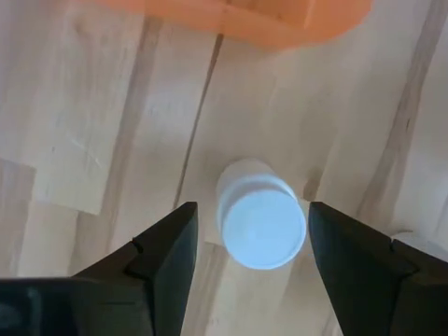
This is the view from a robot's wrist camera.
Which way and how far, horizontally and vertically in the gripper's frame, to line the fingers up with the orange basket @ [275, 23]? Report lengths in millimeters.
16 millimeters to the right, 72 millimeters up
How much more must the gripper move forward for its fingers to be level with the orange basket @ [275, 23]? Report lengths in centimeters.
approximately 10.1 centimeters
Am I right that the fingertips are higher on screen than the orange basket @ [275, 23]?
no
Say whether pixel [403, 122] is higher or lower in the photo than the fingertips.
higher
